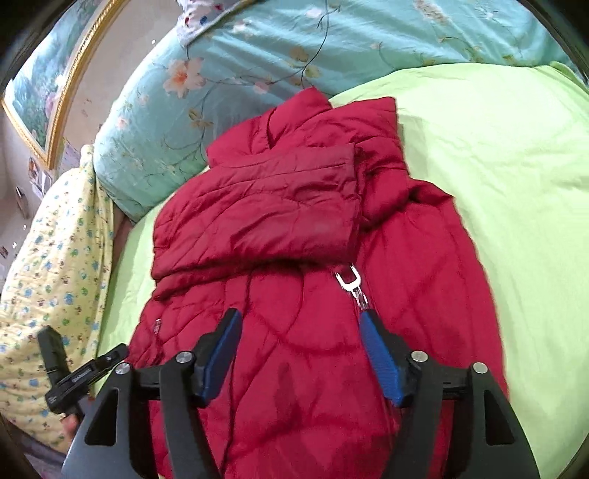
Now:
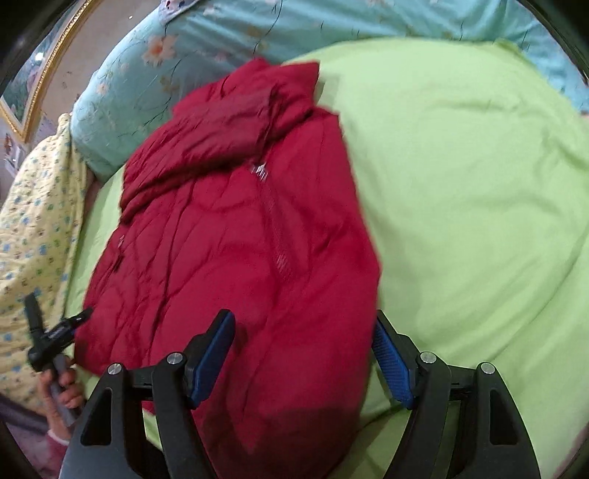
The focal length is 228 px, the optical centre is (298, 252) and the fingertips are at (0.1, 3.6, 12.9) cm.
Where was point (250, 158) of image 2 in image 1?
[338, 264]
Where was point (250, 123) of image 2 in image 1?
[329, 203]
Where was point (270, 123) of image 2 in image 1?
[359, 206]
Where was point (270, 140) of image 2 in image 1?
[361, 232]
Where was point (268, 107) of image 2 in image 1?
[354, 178]
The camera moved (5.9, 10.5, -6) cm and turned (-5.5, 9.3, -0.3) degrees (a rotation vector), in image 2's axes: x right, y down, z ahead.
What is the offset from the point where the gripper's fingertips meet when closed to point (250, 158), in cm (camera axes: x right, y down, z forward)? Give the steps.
Same point in image 1: (338, 264)
Lens distortion: too large to triangulate
Estimated depth ~ 25.4 cm
Right of the camera ~ -5.7 cm
Down from the camera ~ -11.3 cm
From the fingertips = (right, down, depth) - fingertips = (-5.7, -11.3, 25.4) - (0.1, 3.6, 12.9) = (-5.8, -14.9, 12.5) cm
Between the fingers? no
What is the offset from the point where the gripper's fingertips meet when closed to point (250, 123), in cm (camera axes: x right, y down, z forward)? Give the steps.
Same point in image 1: (329, 203)
Lens distortion: too large to triangulate
Estimated depth ~ 25.9 cm
Right of the camera ~ -6.3 cm
Down from the camera ~ -16.8 cm
From the fingertips = (right, down, depth) - fingertips = (-6.3, -16.8, 25.9) - (0.1, 3.6, 12.9) = (-6.4, -20.4, 13.0) cm
Between the fingers? no
